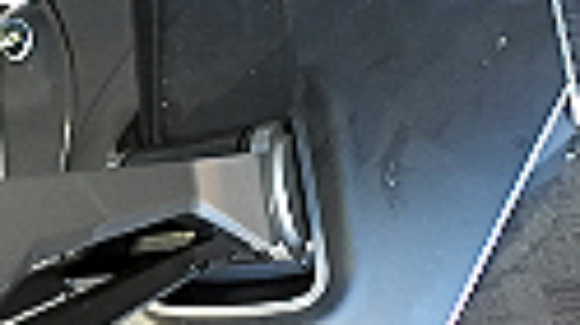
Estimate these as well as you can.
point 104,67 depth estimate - 0.487 metres
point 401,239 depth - 0.372 metres
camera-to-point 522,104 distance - 0.354 metres
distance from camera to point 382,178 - 0.382 metres
